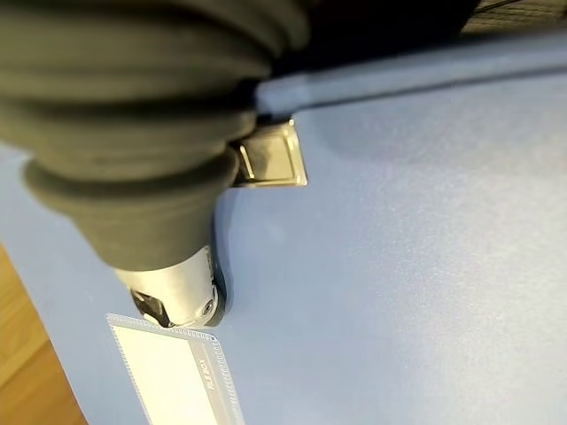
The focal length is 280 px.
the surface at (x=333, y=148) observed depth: 7.4 centimeters
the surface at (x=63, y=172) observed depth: 6.5 centimeters
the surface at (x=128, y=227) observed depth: 7.5 centimeters
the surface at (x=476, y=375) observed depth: 8.4 centimeters
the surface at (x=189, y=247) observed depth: 8.7 centimeters
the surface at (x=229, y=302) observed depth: 11.1 centimeters
